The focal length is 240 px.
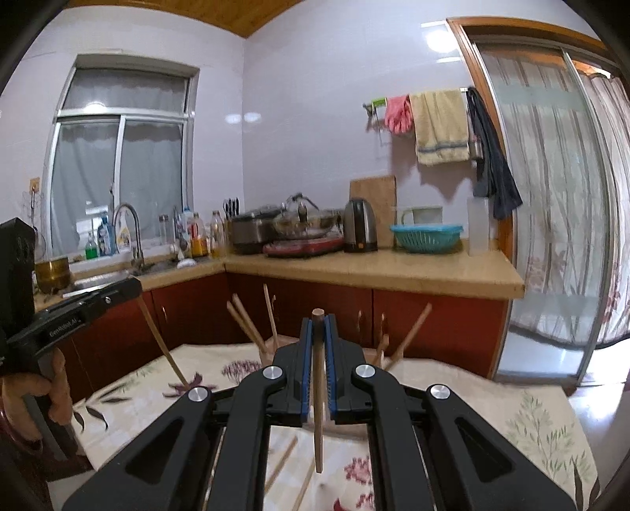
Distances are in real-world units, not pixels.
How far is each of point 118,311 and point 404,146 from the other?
1.447 meters

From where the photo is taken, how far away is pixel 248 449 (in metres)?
0.044

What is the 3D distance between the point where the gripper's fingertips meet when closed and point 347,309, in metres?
0.609

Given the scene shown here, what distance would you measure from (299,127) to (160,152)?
1.074 meters

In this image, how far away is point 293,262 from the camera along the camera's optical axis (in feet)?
2.941

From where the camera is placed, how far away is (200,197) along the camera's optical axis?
4.947ft

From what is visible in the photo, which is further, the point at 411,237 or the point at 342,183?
the point at 342,183

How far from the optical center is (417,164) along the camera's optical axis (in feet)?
3.334

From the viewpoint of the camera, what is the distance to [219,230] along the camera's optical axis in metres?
1.263

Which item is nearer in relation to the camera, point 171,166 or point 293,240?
point 293,240

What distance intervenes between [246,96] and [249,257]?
1520mm

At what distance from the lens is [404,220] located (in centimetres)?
95.8

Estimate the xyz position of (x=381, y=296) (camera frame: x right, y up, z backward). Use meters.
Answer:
(0.175, -0.085, -0.645)

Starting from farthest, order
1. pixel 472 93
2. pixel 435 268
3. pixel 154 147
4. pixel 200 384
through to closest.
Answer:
pixel 154 147 > pixel 472 93 > pixel 435 268 > pixel 200 384

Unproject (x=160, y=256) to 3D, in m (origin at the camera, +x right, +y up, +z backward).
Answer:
(-0.971, 0.055, -1.267)

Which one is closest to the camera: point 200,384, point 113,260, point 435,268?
point 200,384

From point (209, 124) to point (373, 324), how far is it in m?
1.777

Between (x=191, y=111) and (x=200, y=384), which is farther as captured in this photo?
(x=191, y=111)

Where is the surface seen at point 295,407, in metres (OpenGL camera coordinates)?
(-0.007, -0.044, -0.065)

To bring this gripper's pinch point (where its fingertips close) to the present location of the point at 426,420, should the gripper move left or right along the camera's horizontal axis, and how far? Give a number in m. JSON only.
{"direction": "right", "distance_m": 0.033}

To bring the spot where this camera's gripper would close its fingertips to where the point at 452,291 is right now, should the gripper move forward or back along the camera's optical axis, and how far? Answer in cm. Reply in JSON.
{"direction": "forward", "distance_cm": 37.6}

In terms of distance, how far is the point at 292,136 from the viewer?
1420 millimetres

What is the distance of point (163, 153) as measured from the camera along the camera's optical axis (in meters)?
1.420

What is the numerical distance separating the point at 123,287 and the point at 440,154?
3.620 feet

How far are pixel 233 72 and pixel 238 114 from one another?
0.480 meters

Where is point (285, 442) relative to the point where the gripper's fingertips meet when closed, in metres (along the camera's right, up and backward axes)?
(-0.054, -0.252, -0.185)

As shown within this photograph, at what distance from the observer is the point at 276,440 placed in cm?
31.8
